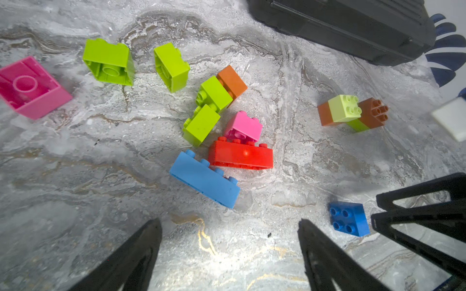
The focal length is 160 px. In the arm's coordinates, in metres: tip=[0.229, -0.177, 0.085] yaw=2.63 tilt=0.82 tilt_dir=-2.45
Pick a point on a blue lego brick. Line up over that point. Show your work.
Blue lego brick: pixel (193, 172)
Where the gripper would land: (201, 212)
Error right in the picture ≈ -0.015 m
Error up in the picture ≈ 0.034 m
Picture right, in the arm's axes = (cos(yaw), sin(yaw)) = (cos(2.63), sin(2.63)) = (-0.872, 0.490)
Picture up, in the arm's axes = (-sin(yaw), cos(yaw)) = (-0.490, -0.872)
Move = error right · picture right + error up · picture up = -0.015 · (-0.872, 0.490) + 0.034 · (-0.490, -0.872) = (-0.004, -0.037) m
Goal = tip + move = (0.229, -0.177) + (-0.004, -0.037) = (0.225, -0.214) m
Length of the move = √((-0.004)² + (-0.037)²) = 0.037 m
Lined up before moving (within 0.02 m)? 0.037 ≥ 0.02, so no
